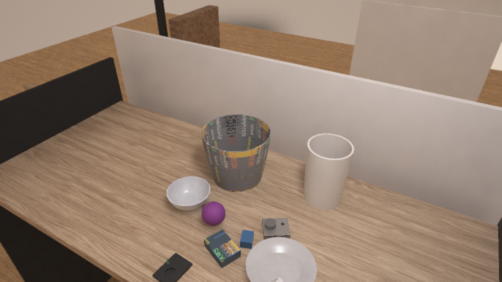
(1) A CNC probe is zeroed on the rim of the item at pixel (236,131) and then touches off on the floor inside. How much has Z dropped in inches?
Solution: 7 in
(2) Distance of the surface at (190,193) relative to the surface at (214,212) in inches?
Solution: 7 in
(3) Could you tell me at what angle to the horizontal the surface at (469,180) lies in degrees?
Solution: 90°
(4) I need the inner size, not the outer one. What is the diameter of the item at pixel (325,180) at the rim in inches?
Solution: 5 in
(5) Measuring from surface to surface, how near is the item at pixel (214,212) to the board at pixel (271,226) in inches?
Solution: 4 in
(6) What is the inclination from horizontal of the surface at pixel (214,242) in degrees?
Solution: 0°
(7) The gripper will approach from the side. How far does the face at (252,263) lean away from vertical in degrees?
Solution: 68°
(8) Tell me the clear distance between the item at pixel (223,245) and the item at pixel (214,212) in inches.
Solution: 1 in
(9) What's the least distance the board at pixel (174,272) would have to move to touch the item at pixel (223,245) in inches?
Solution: 2 in
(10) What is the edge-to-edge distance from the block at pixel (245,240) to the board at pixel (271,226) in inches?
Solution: 1 in
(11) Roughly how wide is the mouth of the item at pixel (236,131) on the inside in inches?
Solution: 8 in
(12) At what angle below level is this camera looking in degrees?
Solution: 34°
